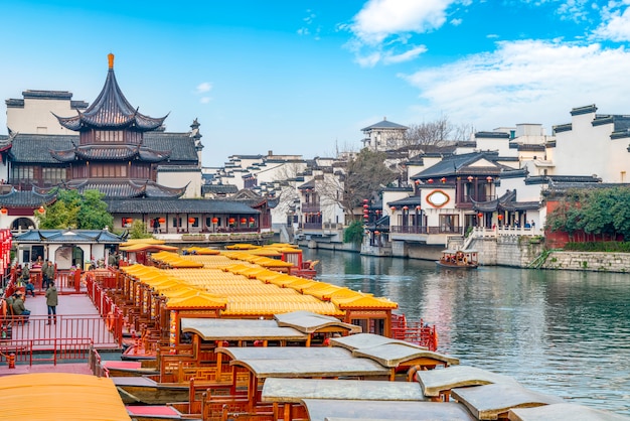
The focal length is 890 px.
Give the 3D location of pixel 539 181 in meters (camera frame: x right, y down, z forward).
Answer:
(17.14, -2.19, 67.75)

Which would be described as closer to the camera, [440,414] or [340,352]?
[440,414]

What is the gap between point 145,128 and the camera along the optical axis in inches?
2901

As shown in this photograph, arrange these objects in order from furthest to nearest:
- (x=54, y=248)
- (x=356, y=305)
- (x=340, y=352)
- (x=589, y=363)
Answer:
(x=54, y=248), (x=589, y=363), (x=356, y=305), (x=340, y=352)

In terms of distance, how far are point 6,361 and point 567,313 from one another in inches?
1022

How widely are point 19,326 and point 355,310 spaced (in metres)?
10.2

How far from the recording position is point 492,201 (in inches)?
2901

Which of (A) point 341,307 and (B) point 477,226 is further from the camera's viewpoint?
(B) point 477,226

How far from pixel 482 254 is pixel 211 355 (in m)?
53.1

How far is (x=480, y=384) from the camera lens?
13.0m

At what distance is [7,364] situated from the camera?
20969 millimetres

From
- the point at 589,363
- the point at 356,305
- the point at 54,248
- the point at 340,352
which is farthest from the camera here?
the point at 54,248

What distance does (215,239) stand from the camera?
2736 inches

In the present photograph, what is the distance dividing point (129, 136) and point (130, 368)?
5602 centimetres

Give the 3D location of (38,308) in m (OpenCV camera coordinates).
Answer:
(-9.54, 3.39, 30.70)

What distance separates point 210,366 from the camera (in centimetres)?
1848

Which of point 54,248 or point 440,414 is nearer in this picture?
point 440,414

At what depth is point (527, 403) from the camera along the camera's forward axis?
37.7ft

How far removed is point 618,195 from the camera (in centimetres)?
6206

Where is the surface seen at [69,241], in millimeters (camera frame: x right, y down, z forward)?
(-12573, 1575, 45625)

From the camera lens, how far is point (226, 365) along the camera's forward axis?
59.3ft

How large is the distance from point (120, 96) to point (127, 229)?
14.2m

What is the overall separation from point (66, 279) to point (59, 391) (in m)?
32.1
